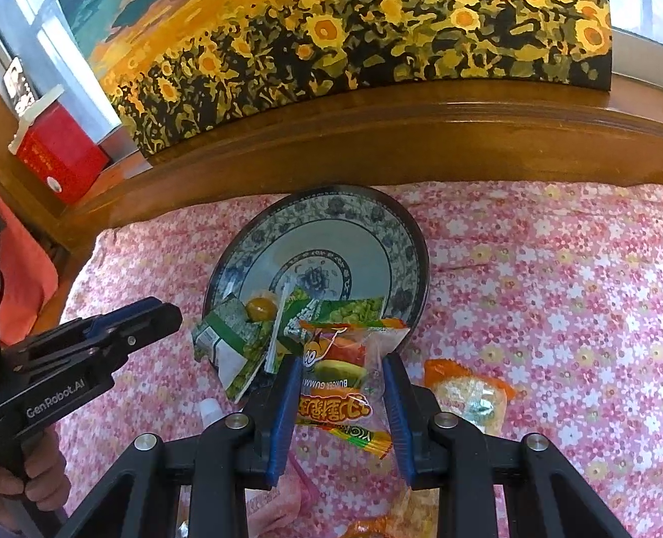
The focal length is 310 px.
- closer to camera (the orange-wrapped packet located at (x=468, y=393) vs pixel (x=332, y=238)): The orange-wrapped packet located at (x=468, y=393)
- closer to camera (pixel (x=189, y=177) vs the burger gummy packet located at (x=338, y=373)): The burger gummy packet located at (x=338, y=373)
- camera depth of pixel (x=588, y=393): 0.117 meters
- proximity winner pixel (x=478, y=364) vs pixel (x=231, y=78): Pixel (x=478, y=364)
